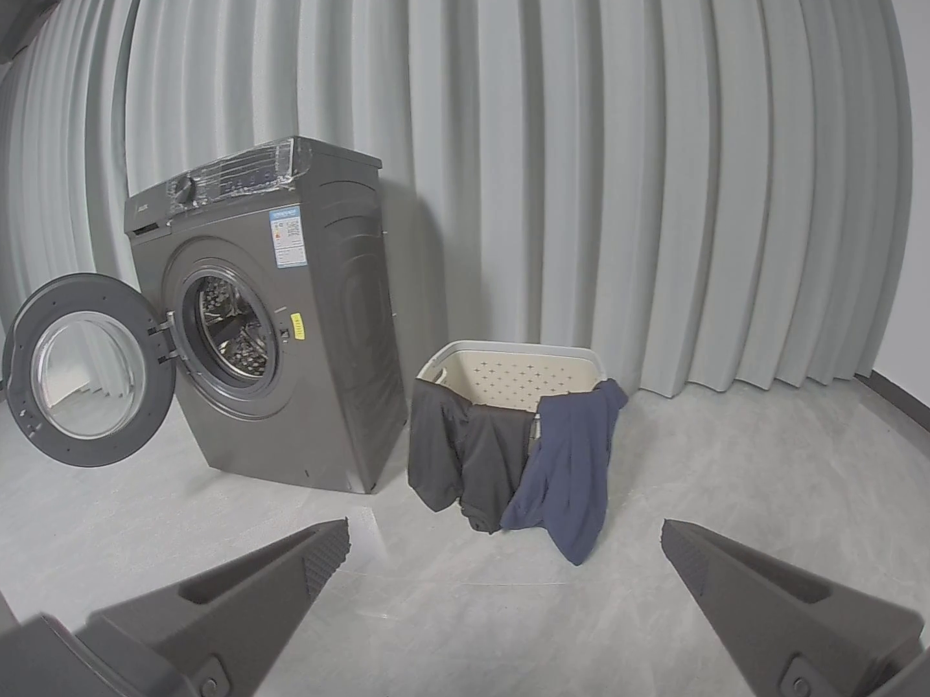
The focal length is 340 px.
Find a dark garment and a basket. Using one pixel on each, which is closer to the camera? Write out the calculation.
Dark garment: at (468, 449), depth ≈ 63.6 cm
Basket: at (499, 374), depth ≈ 87.3 cm
Compare the depths: 63.6 < 87.3
Closer to the camera: dark garment
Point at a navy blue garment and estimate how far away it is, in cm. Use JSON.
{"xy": [564, 491], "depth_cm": 60.5}
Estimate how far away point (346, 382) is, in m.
0.712
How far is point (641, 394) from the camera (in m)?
1.264
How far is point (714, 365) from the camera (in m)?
1.182
